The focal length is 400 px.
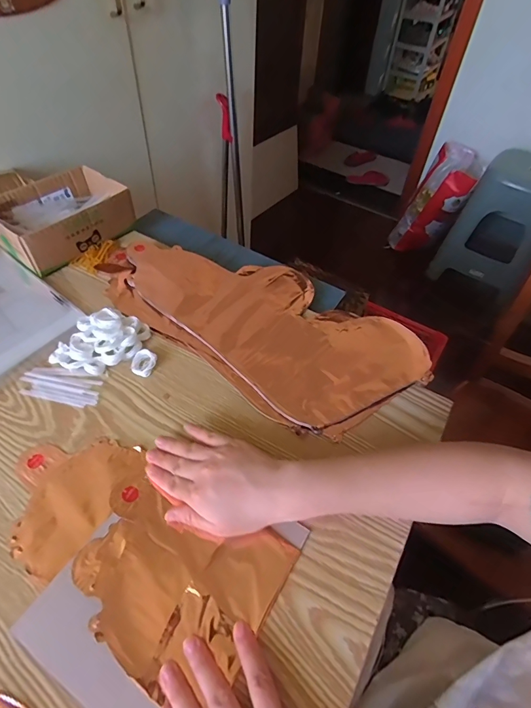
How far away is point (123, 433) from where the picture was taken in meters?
0.44

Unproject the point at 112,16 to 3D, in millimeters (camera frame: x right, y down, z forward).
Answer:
(-293, -647, 724)

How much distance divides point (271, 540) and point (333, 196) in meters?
2.37

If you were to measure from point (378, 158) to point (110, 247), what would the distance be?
2.47 metres

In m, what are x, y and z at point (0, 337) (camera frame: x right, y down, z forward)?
(-0.335, -0.022, 0.505)

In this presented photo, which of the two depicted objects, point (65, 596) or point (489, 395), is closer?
point (65, 596)

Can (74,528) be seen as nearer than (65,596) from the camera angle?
No

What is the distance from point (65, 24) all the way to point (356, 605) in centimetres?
101.7

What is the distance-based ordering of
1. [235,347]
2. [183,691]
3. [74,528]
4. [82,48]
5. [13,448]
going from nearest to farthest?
[183,691]
[74,528]
[13,448]
[235,347]
[82,48]

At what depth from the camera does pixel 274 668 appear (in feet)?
1.06

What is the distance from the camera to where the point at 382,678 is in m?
0.43

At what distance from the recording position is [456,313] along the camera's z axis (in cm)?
184.2

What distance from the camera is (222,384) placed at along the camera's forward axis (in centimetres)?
48.3

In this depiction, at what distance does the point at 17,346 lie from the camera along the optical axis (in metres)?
0.50

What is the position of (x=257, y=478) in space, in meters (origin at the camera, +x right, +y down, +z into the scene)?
(-0.007, 0.109, 0.359)

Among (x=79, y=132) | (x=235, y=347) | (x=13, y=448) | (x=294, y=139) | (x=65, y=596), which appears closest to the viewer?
(x=65, y=596)

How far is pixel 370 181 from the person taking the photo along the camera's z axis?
260.1cm

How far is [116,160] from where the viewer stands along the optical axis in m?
0.91

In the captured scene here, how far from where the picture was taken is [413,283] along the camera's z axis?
1962mm

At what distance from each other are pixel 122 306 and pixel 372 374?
0.35m

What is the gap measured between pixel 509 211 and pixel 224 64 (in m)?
1.29

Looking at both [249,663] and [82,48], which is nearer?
[249,663]

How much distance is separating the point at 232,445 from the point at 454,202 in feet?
5.94
